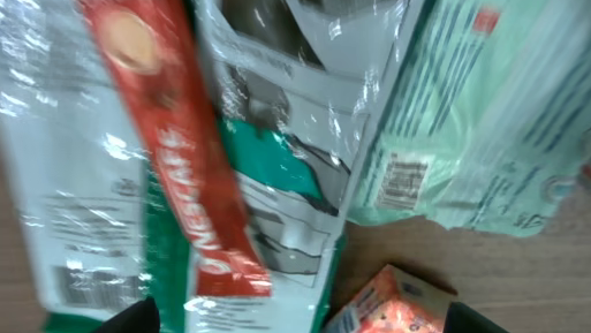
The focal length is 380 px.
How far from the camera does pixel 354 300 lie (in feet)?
0.63

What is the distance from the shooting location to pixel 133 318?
0.08 m

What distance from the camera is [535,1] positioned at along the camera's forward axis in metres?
0.09

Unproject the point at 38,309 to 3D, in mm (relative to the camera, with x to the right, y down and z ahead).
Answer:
(-143, 80, 205)

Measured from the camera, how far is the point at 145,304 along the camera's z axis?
0.287 feet

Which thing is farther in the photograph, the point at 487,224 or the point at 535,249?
the point at 535,249

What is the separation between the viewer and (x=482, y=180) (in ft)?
0.41

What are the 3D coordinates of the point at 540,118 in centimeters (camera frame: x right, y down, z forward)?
(7.0, -1.4, 10.6)

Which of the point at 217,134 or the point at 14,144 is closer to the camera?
the point at 217,134

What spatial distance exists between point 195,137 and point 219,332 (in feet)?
0.34

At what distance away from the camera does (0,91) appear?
137mm

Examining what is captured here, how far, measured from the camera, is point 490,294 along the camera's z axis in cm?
19.6

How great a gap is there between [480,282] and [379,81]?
0.458 ft

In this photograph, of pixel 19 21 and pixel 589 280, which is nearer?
pixel 19 21

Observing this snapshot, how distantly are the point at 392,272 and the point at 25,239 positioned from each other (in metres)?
0.18

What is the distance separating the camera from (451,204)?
0.13 m

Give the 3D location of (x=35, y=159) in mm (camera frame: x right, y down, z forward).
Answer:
(-102, -3, 147)

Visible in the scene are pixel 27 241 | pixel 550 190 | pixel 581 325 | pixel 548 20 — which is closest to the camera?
pixel 548 20

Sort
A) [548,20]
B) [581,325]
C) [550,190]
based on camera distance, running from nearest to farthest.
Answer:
1. [548,20]
2. [550,190]
3. [581,325]

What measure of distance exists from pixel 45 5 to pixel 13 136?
2.15 inches

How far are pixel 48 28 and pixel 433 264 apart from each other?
18.8 centimetres

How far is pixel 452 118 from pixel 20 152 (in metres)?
0.16

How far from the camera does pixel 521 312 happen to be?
20.4 centimetres
